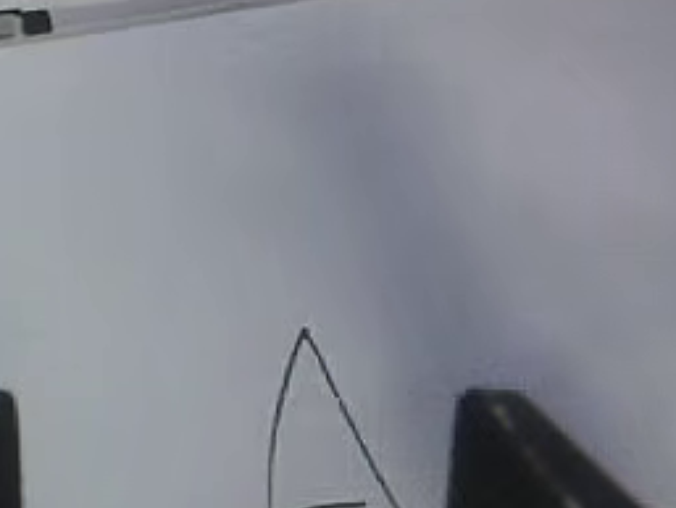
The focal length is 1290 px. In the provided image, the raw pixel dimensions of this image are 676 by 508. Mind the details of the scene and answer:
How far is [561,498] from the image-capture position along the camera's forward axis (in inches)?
3.89

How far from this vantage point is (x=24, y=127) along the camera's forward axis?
628mm

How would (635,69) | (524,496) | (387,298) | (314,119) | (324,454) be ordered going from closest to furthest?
(524,496)
(324,454)
(387,298)
(314,119)
(635,69)

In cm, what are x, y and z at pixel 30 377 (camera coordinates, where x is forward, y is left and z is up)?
(55.8, 13.4, -5.4)

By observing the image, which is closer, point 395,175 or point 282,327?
point 282,327

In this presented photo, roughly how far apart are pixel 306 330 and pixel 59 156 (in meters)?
0.148

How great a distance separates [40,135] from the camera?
2.056 ft

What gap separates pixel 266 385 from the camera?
1.909ft

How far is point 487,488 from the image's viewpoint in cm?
10.7

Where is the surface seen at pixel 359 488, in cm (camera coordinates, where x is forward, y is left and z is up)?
(56.6, -0.8, -9.9)

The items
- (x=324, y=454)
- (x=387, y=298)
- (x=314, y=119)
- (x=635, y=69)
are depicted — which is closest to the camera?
(x=324, y=454)

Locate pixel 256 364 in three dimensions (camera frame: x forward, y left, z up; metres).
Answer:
(0.586, 0.037, -0.049)

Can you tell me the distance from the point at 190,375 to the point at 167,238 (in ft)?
0.238

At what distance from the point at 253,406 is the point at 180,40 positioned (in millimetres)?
213

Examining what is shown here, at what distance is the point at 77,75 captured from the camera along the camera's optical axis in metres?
0.652

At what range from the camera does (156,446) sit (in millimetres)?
555

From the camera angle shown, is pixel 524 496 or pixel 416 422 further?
pixel 416 422

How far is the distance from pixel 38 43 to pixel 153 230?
12.8 cm

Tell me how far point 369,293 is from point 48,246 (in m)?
0.153

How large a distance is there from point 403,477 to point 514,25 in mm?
289

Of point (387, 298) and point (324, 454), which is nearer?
point (324, 454)

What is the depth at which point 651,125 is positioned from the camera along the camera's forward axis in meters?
0.719

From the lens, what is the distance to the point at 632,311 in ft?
2.126
